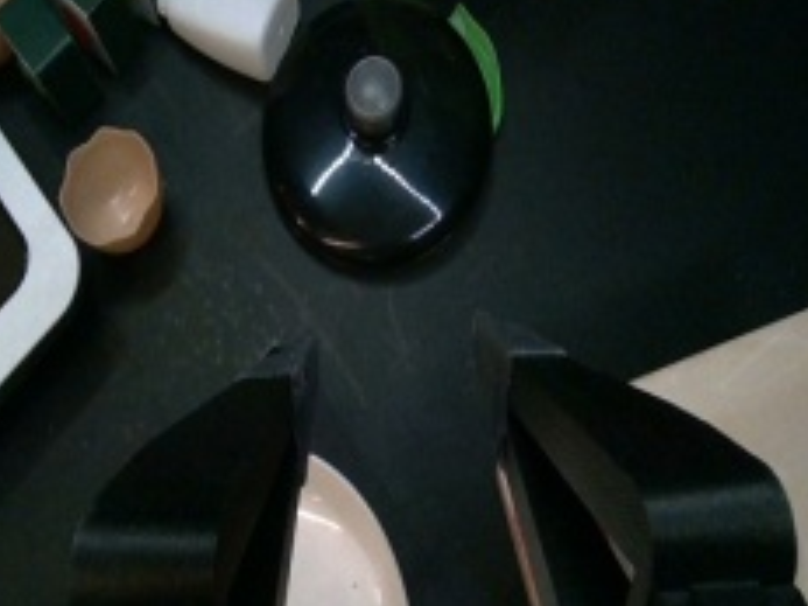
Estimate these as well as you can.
What's the camera depth reading for the black lid at (376, 152)?
Answer: ~9.8in
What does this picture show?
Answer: A dark gripper reaches over a black surface holding a shiny black lid with a grey knob, a small tan cup with a wavy rim, part of a pale dish and a few other items.
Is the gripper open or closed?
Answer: It is open.
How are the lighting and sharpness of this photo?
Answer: The photo is dim and somewhat blurry.
With the gripper opened to 8.5in, will the black lid at (376, 152) fit between the fingers?
Answer: yep
